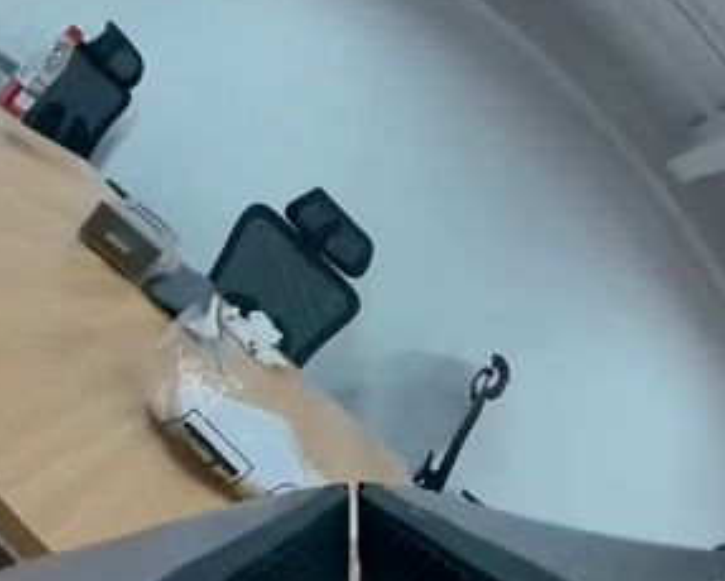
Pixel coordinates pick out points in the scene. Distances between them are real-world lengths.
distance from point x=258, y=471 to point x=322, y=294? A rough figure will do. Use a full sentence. A string stretched from point x=258, y=471 to point x=322, y=294 would measure 3 feet.
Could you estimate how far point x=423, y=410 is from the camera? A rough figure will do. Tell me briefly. The range from the camera to point x=423, y=410 is 6 feet.
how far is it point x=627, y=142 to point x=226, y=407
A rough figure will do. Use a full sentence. The vector from point x=627, y=142 to point x=226, y=407 has a length of 8 feet.
